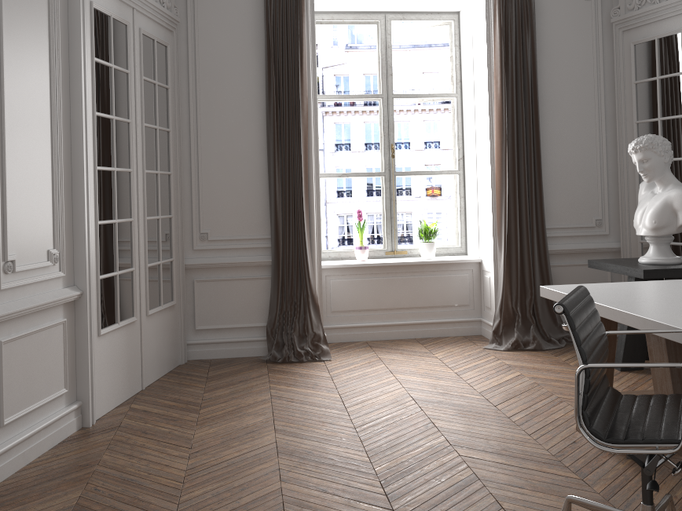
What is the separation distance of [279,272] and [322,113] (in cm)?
413

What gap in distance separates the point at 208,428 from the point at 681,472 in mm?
2399

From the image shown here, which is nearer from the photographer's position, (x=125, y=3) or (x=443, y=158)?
(x=125, y=3)

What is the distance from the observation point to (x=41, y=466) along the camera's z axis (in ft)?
11.6

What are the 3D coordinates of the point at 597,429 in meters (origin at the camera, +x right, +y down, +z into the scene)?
(0.81, 0.55, 2.29)

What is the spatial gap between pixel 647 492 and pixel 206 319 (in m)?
3.90

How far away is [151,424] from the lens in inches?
162

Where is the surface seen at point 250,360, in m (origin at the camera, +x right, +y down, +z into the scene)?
(-0.72, 0.83, 5.63)

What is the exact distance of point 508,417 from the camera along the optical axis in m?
4.09

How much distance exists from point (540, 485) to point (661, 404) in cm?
84

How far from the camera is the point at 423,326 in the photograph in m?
6.32

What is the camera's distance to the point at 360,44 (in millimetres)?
9217

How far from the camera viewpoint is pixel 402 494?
3.11 m

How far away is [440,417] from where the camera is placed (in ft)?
13.5

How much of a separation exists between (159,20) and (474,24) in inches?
110

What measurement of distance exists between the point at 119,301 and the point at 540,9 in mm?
4228

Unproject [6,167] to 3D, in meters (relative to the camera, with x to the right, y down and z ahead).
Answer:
(-1.64, -0.43, 3.36)

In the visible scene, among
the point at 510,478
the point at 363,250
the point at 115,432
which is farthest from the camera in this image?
the point at 363,250

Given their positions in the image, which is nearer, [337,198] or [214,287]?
[214,287]

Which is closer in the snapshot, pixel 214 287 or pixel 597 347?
pixel 597 347

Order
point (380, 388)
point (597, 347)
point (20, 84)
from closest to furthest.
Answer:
1. point (597, 347)
2. point (20, 84)
3. point (380, 388)

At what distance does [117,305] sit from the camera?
4458 mm

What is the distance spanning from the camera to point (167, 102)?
5.26 m
